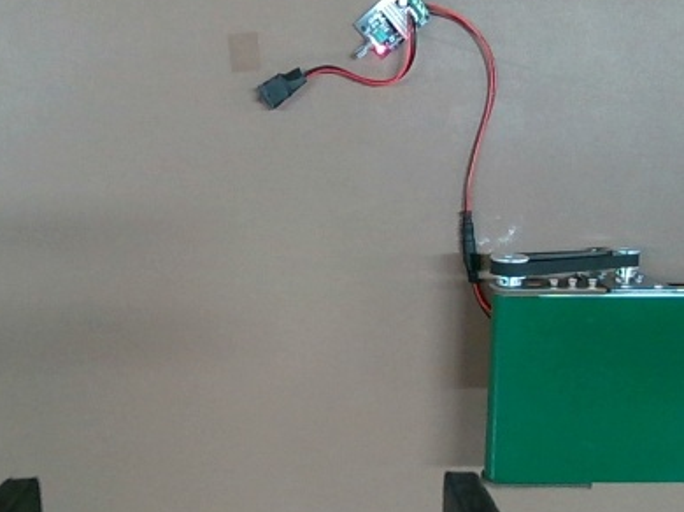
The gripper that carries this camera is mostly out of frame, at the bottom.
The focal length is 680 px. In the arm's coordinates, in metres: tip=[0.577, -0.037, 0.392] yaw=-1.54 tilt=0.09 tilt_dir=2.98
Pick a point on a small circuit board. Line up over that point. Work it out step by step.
Small circuit board: pixel (386, 23)
Where the gripper would land: (285, 224)
Error right in the image ≈ 0.082 m
Error up in the image ≈ 0.158 m
Image right, in the arm's axes = (cos(yaw), sin(yaw)) = (cos(-1.54), sin(-1.54)) = (0.031, -1.000)
Image up, in the arm's axes = (-sin(yaw), cos(yaw)) = (1.000, 0.031)
Move = error right · image right + error up · image up = 0.082 · (0.031, -1.000) + 0.158 · (1.000, 0.031) = (0.161, -0.077) m
Goal = tip + move = (0.577, -0.037) + (0.161, -0.077) = (0.738, -0.114) m
Length of the move = √(0.161² + (-0.077)²) = 0.178 m
Already lined up (within 0.02 m)? 0.178 ≥ 0.02, so no
